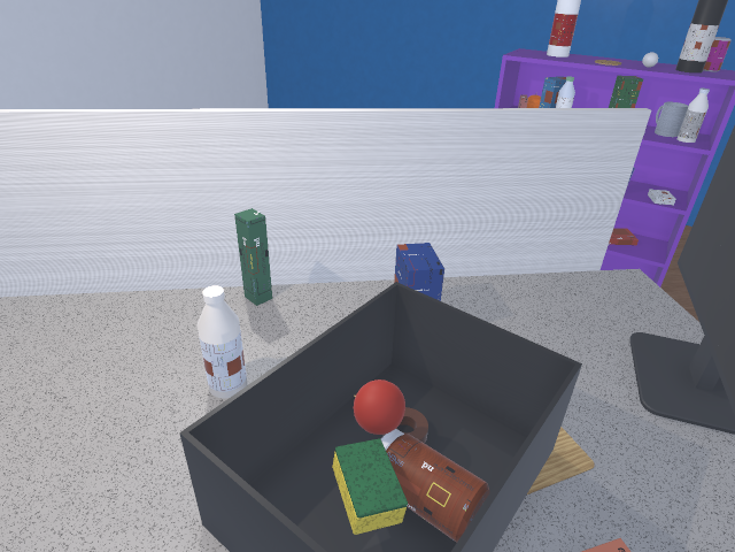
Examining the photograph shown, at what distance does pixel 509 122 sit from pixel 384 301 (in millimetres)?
597

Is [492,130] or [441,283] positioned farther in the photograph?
[492,130]

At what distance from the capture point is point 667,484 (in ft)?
2.303

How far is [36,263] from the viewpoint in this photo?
3.836 ft

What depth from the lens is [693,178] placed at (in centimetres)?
210.5

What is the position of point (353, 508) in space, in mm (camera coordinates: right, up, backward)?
(-16, -256, -551)

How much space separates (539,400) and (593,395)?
0.190 metres

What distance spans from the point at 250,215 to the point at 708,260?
2.722 feet

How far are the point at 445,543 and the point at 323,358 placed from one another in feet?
0.917

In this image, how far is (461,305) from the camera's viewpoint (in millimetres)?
1057

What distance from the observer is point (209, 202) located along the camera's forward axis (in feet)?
3.753

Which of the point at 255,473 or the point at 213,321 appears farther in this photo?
the point at 213,321

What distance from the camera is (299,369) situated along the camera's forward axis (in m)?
0.667

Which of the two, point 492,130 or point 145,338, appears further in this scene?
point 492,130

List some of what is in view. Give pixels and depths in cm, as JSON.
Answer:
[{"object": "jar", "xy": [435, 484], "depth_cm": 60.2}, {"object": "box", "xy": [254, 255], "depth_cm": 97.4}, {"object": "bottle", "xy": [221, 345], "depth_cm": 75.7}, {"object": "sponge", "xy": [369, 485], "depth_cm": 56.8}]

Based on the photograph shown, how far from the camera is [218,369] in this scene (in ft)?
2.564

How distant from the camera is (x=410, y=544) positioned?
0.614m

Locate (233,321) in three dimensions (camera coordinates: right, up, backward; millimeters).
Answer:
(-204, -69, -761)
